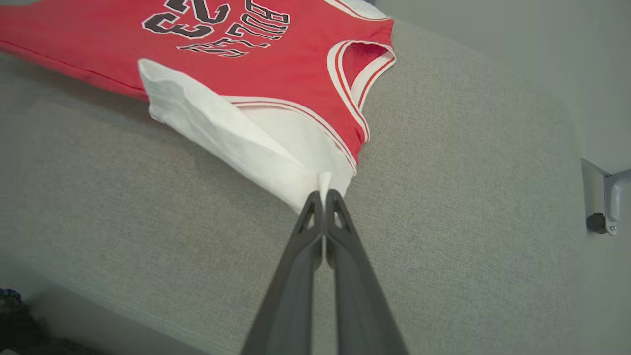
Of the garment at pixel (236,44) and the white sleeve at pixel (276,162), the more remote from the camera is the garment.
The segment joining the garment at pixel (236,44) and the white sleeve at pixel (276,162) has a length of 8.6 in.
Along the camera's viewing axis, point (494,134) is 12.6 in out.
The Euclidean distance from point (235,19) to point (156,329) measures 14.0 in.
